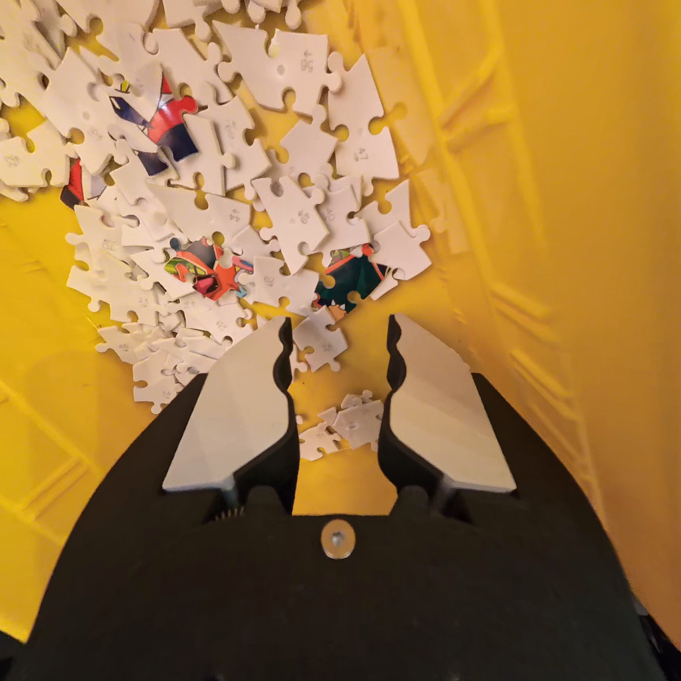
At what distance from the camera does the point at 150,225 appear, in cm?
12.8 centimetres

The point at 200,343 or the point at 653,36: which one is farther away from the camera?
the point at 200,343

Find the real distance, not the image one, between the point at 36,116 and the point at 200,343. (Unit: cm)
11.5 centimetres

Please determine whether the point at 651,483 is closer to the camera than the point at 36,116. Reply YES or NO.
YES

